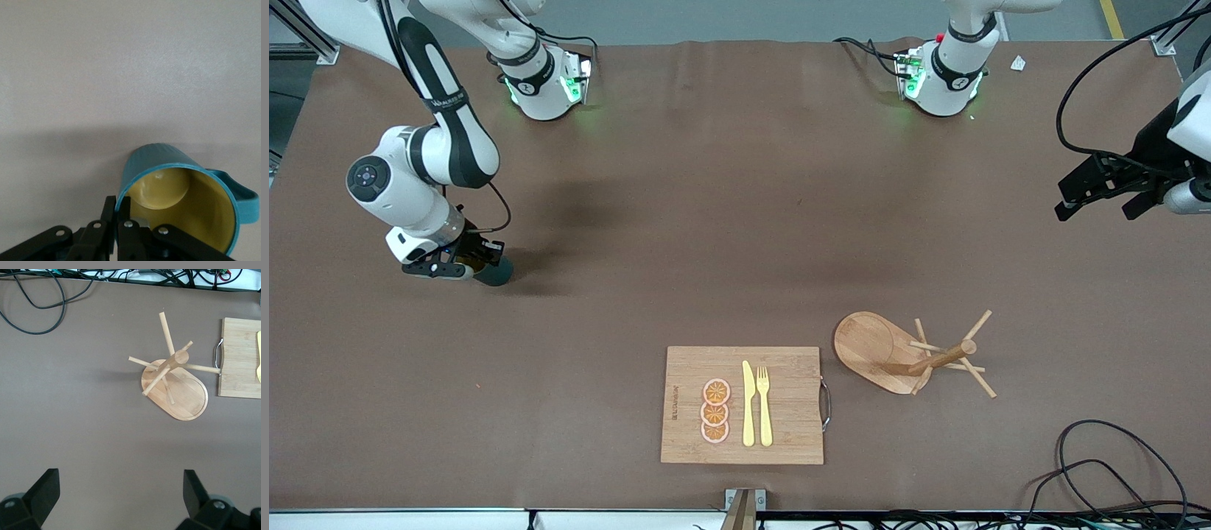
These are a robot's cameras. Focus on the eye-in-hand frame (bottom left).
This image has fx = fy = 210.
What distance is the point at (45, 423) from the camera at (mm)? approx. 627 millimetres
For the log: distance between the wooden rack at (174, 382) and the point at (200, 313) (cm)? approx. 23 centimetres
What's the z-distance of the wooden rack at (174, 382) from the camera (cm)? approx. 63 centimetres
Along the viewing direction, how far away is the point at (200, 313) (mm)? approx. 648 millimetres
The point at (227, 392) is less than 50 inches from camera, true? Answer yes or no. yes
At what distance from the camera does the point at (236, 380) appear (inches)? approx. 25 inches
